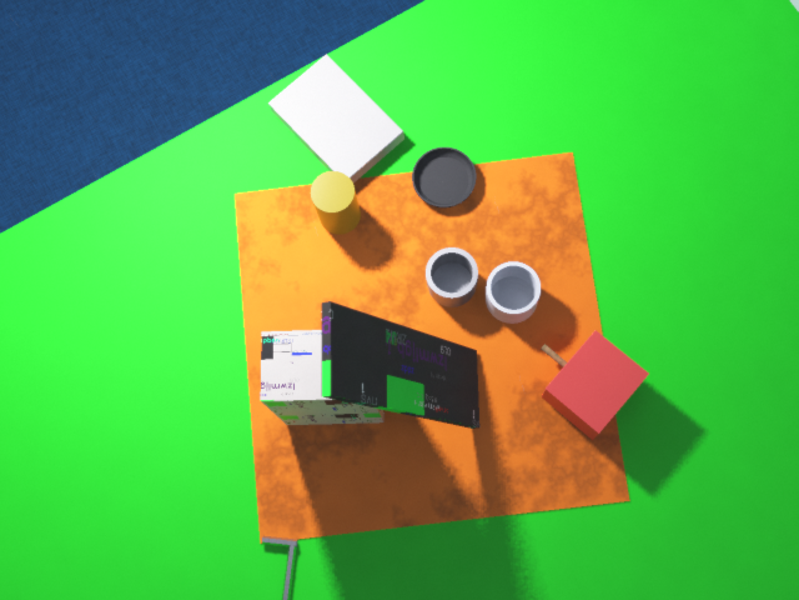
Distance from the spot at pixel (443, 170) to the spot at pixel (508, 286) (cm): 14.2 cm
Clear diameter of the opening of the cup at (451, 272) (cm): 4.1 cm
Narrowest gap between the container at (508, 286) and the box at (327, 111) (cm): 17.6 cm
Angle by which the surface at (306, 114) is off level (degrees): 0 deg
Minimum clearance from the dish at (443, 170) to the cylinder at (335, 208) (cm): 5.9 cm
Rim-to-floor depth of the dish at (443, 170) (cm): 1.0 cm
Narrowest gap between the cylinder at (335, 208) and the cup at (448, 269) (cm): 9.1 cm
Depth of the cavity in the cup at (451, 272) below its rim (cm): 3.3 cm
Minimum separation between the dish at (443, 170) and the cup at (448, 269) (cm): 5.3 cm
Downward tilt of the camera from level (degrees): 75 deg
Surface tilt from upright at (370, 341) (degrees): 31 deg
